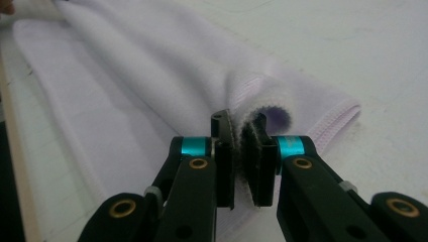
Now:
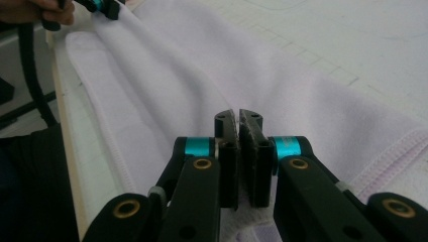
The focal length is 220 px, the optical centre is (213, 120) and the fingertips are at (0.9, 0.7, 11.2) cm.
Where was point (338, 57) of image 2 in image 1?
[286, 53]
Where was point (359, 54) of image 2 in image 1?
[304, 51]
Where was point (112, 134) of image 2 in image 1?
[67, 119]
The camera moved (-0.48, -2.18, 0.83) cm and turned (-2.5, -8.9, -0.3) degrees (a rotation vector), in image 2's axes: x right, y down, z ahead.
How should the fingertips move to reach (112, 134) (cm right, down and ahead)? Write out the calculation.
Match in image 1: (67, 119)
Lens distortion: small
Corrected for the turn = (67, 119) rotated by (2.5, 8.9, 0.3) degrees = (112, 109)
Parallax in y = 109 − 134 = -25 px
Pixels from centre = 109 − 120 = -11 px
Depth = (focal length × move down − pixels from centre × move ahead) / parallax = (220 × (-2.18) − (-11) × 0.83) / (-25) = (-479.6 − (-9.13)) / (-25) = -470.47 / (-25) = 18.8 cm
Right of the camera = (x − centre x) × depth / focal length = (112 − 213) × 18.8 / 220 = -8.6 cm
Down from the camera = (y − centre y) × depth / focal length = (134 − 120) × 18.8 / 220 = 1.2 cm
From the fingertips = (right, down, depth) − fingertips = (-8.6, 1.2, 18.8) − (0.9, 0.7, 11.2) = (-9.5, 0.5, 7.6) cm
Is that point where the fingertips would close? no
